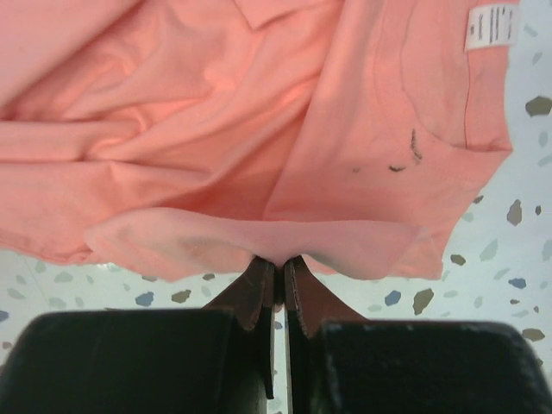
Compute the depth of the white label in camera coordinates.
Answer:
22.4 cm.
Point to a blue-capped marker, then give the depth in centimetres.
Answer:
This image doesn't seem to have a blue-capped marker in it.
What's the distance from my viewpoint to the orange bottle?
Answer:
There isn't an orange bottle in this view.
